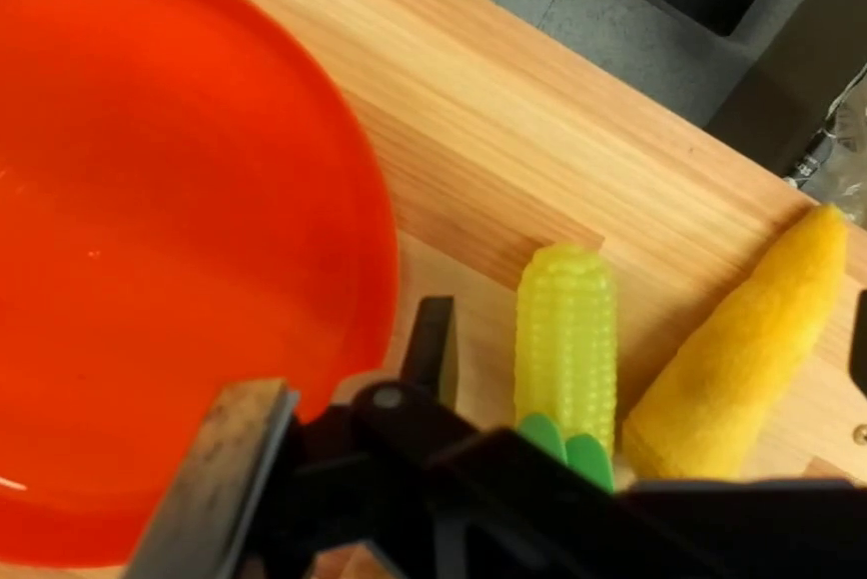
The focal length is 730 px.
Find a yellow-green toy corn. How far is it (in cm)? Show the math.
Location: (564, 337)
Edge pixels: (514, 365), (616, 368)
Apparent size = sqrt((616 - 514)**2 + (368 - 365)**2) = 102 px
True size ~ 3.2 cm
Distance from the camera = focal length * true size / apparent size = 730 * 3.2 / 102 = 22.9 cm
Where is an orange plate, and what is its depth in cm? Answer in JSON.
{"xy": [125, 179], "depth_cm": 22.8}
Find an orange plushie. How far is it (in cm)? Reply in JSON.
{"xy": [744, 358], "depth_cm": 23.4}
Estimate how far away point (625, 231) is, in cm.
25.1
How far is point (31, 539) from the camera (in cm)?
22.5
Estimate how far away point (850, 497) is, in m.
0.088
